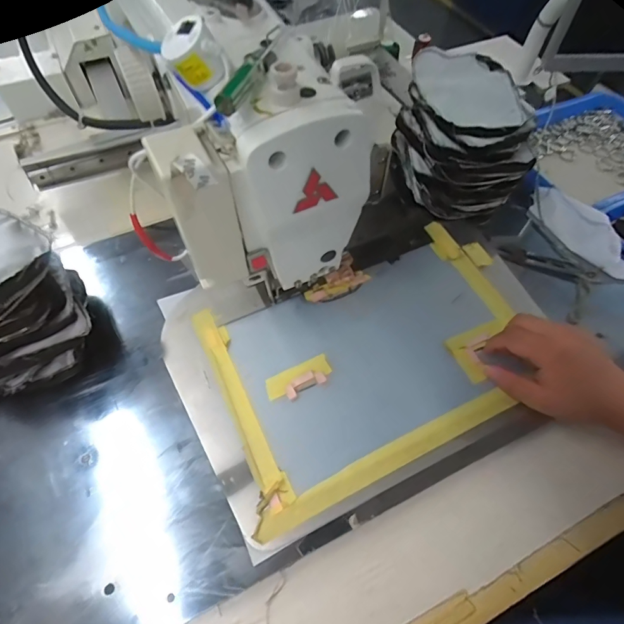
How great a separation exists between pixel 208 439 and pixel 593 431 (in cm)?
40.3

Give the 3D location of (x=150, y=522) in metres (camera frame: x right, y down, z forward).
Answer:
(-0.151, 0.197, 0.374)

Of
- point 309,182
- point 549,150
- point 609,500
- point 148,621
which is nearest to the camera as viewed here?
point 309,182

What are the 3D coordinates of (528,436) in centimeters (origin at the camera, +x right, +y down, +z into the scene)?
(22.7, 13.1, 42.0)

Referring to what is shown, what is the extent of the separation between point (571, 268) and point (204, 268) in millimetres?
463

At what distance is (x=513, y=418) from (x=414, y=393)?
10.2 cm

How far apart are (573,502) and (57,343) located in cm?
54.6

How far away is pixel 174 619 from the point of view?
0.348 m

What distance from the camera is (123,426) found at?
0.423 metres

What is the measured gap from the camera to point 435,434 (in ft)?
1.356

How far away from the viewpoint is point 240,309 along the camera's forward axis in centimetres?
48.3

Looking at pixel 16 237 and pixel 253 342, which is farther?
pixel 253 342

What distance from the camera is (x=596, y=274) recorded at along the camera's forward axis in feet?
1.698

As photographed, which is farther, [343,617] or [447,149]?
[447,149]

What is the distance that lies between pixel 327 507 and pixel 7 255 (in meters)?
0.372

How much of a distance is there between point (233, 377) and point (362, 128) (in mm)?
286

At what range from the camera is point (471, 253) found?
20.82 inches

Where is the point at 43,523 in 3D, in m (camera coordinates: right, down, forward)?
(-0.247, 0.195, 0.368)

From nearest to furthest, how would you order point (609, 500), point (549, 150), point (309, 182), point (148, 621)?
point (309, 182) < point (148, 621) < point (609, 500) < point (549, 150)

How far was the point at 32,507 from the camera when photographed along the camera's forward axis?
375 millimetres

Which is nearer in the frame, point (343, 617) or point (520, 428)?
point (343, 617)

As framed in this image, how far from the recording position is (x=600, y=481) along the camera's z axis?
16.33 inches

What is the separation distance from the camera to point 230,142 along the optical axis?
0.882 ft
